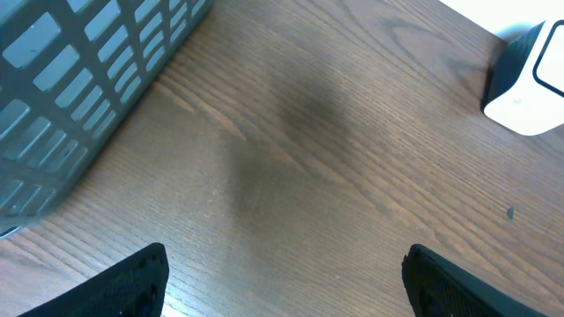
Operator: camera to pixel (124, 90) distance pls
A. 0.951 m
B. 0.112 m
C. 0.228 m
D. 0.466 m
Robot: C. 0.228 m
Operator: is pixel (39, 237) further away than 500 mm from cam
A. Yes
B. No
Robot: B. No
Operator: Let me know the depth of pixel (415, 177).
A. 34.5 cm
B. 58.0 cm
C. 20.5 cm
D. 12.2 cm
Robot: A. 34.5 cm
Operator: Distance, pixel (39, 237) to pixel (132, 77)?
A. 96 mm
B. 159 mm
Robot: B. 159 mm
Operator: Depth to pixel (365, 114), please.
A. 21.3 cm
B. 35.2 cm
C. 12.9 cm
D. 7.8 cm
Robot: B. 35.2 cm
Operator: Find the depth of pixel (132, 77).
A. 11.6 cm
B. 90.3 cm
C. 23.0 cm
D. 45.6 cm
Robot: C. 23.0 cm
